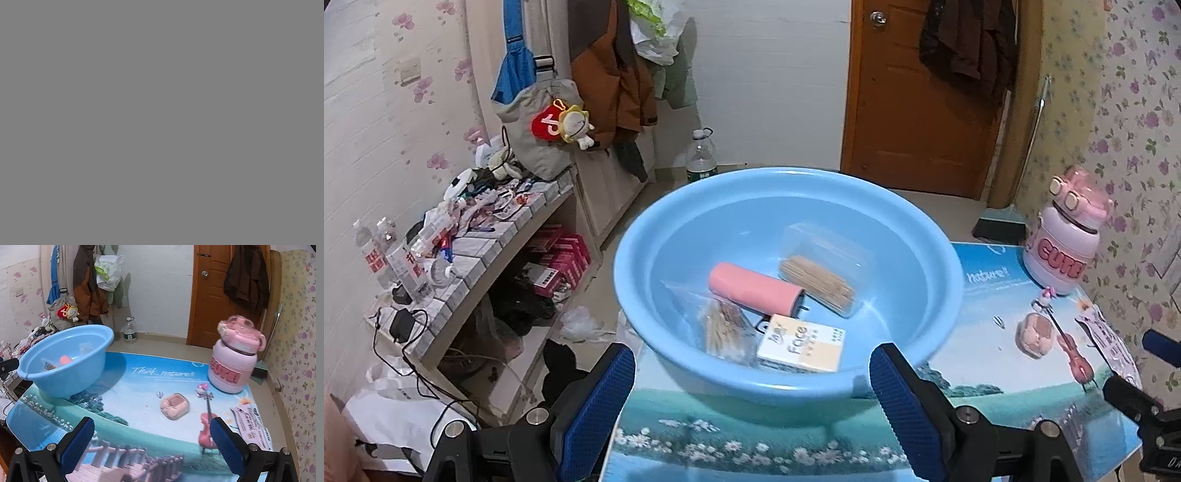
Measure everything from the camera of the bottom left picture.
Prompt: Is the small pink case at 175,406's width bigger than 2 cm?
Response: yes

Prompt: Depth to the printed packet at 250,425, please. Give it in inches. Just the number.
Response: 7.6

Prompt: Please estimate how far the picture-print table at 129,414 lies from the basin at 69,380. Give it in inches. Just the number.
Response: 4.9

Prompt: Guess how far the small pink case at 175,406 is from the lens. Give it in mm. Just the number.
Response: 218

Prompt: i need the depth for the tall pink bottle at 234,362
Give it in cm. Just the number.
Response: 22.7

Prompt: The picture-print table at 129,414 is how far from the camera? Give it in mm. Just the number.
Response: 235

